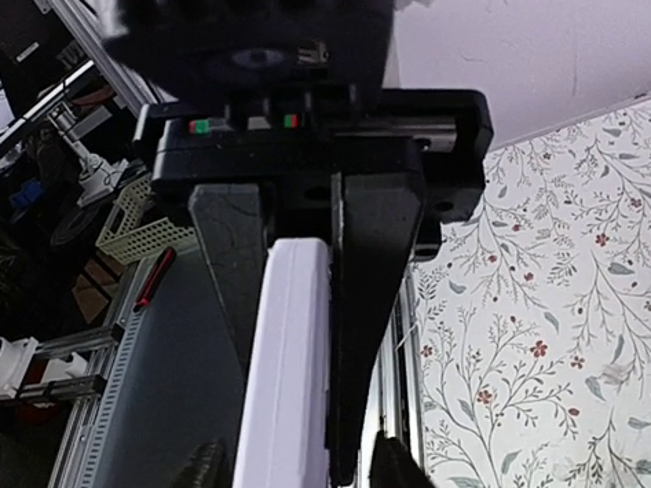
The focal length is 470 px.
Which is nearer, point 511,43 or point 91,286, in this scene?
point 511,43

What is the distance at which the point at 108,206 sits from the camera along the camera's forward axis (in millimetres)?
1248

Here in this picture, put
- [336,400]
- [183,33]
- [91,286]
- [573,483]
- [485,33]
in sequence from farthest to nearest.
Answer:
[91,286] > [485,33] > [573,483] > [336,400] > [183,33]

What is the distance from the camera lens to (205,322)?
0.726m

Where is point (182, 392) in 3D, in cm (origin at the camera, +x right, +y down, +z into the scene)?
(-20.7, 22.0, 64.5)

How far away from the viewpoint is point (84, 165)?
129.1 centimetres

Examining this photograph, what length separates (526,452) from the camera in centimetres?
39.3

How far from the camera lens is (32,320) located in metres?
2.815

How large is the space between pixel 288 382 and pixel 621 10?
31.06 inches

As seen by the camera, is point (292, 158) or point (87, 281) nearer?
point (292, 158)

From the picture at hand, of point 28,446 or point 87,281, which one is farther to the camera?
point 87,281

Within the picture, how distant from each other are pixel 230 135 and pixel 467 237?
21.17 inches

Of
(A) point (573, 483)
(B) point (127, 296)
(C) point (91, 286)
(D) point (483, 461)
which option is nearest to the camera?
(A) point (573, 483)

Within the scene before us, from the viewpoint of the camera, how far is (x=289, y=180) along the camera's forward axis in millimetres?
115

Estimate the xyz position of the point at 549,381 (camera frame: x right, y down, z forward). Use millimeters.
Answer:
(230, 141, 430)

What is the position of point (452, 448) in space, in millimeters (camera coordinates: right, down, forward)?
(129, 206, 432)

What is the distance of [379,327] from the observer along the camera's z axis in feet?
0.358

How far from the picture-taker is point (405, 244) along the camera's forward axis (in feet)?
0.358

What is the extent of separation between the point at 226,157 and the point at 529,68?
0.696 meters

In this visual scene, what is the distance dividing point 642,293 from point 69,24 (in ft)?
2.862

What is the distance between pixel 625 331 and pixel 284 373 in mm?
476

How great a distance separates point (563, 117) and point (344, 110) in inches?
29.31

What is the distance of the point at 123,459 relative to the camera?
597mm
